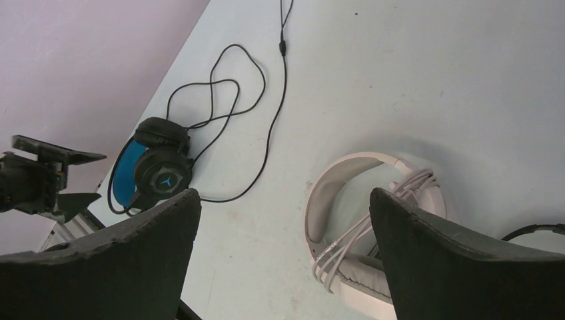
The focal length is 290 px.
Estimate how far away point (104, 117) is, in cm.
71.8
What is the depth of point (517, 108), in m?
0.363
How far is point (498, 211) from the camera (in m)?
0.336
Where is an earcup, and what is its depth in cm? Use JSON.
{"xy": [159, 133], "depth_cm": 52.2}
